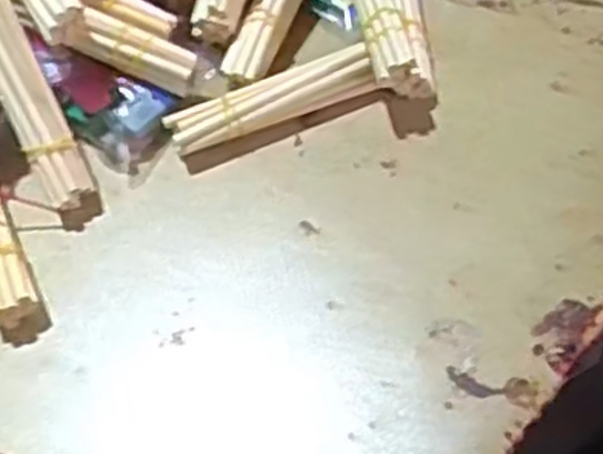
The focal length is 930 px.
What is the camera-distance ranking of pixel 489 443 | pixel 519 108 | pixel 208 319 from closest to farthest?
pixel 489 443
pixel 208 319
pixel 519 108

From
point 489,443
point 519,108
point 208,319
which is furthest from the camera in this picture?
point 519,108

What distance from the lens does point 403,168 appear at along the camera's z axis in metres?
0.42

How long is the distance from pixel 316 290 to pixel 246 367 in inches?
1.67

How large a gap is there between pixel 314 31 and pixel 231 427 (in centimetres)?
20.1

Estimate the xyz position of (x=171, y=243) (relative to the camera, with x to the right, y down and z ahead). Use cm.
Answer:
(-5.6, 0.7, 41.0)

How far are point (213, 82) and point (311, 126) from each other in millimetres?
51

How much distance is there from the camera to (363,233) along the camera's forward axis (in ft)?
1.31

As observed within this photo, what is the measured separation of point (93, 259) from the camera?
40.9 cm

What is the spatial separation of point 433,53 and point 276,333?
16.3 centimetres

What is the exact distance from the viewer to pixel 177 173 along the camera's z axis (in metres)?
0.43

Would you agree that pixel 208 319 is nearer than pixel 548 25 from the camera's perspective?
Yes

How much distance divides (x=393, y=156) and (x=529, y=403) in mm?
129

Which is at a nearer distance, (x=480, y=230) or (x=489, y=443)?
(x=489, y=443)

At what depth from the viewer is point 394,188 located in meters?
0.41

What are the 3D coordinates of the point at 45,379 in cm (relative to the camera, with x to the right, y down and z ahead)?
(-10.1, 6.0, 38.2)

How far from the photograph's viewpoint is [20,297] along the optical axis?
38.1cm

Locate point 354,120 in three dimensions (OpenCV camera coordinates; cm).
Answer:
(2.5, -4.9, 43.2)

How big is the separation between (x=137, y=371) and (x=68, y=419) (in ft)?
0.10

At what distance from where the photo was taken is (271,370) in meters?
0.38

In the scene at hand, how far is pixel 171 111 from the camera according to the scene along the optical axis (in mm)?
433

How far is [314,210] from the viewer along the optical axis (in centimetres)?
41.0

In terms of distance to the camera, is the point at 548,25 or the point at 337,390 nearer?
the point at 337,390
